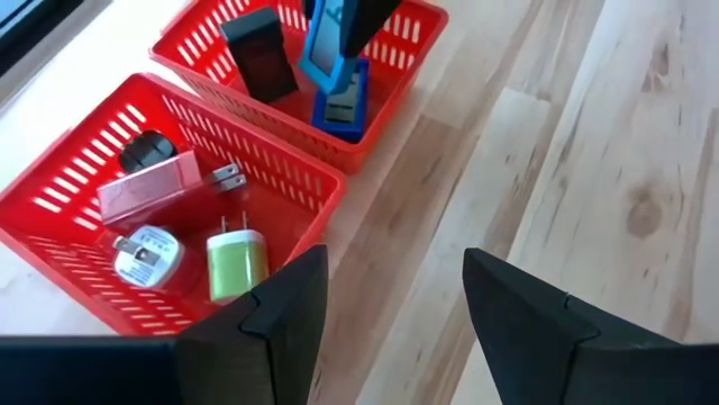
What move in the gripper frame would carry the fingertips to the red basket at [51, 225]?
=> 18.6 centimeters left, then 2.5 centimeters down, then 9.0 centimeters forward
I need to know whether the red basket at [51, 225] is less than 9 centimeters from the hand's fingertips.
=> Nope
